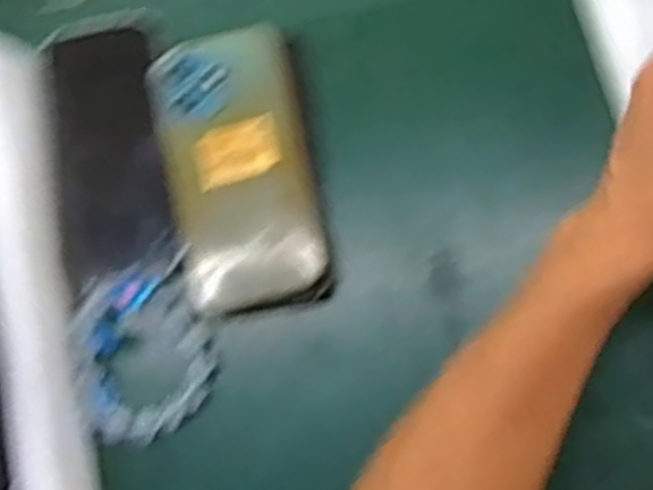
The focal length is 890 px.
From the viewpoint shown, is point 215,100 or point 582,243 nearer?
point 582,243

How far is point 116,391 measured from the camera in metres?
0.552

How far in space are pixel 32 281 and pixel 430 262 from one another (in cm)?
22.0

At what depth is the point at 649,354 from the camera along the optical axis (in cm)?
48.8

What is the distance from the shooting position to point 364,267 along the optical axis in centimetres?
54.1

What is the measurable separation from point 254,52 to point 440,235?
15.6 cm

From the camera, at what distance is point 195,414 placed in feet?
1.763

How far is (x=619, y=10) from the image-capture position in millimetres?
485

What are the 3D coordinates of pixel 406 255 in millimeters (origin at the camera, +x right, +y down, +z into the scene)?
(49, 6, 538)

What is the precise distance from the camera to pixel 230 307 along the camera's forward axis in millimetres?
535

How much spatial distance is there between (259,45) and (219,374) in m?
0.193

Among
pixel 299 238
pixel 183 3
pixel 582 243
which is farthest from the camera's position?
pixel 183 3

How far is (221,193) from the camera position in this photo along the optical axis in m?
0.535

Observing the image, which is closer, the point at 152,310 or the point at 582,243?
the point at 582,243

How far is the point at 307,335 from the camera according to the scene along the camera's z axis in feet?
1.748

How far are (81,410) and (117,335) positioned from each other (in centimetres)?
4.4

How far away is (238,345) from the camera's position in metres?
0.541

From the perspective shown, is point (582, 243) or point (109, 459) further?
point (109, 459)

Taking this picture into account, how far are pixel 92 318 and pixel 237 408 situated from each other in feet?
0.325

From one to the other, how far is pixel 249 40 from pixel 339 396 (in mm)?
217

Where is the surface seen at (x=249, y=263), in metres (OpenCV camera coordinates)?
(-0.041, 0.010, 0.531)

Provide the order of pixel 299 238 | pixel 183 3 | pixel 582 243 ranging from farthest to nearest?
1. pixel 183 3
2. pixel 299 238
3. pixel 582 243

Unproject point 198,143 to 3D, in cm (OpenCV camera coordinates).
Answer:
(-7.1, -6.0, 54.3)
